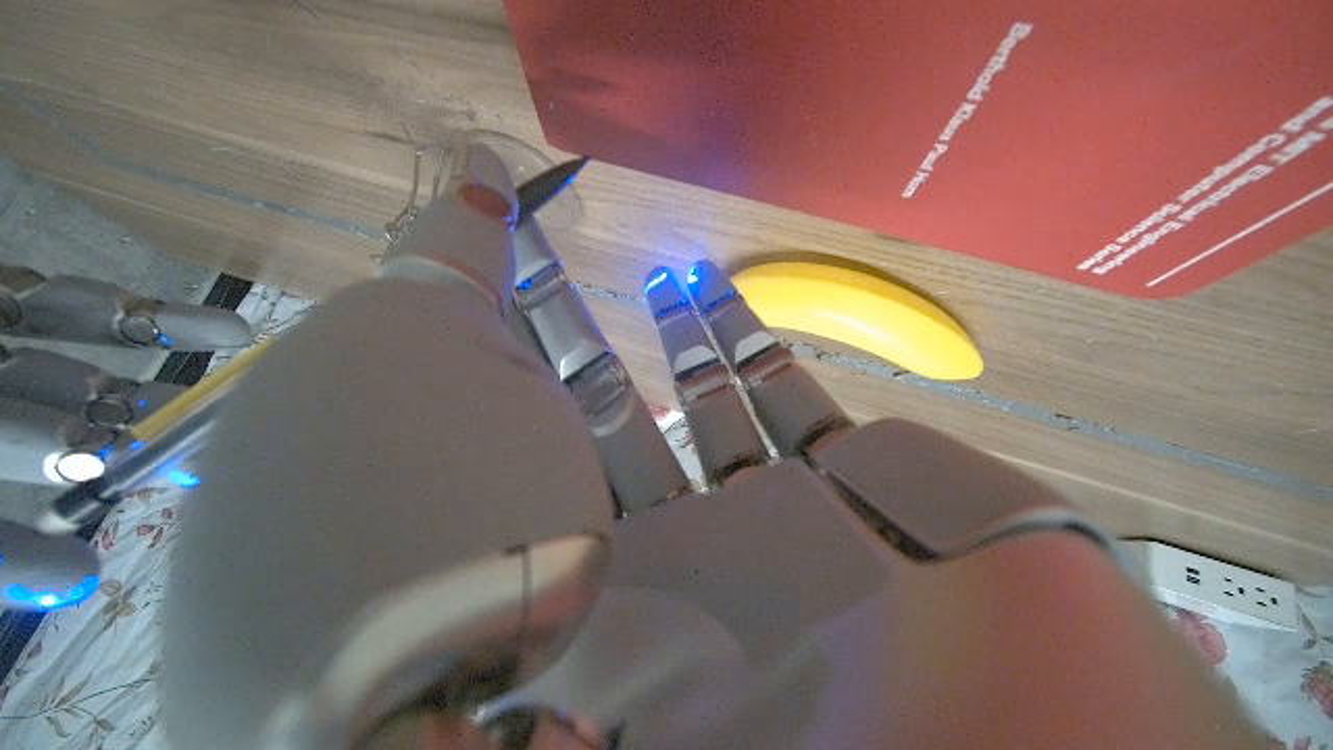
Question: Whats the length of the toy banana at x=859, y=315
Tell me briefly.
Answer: Probably 14.1 centimetres.

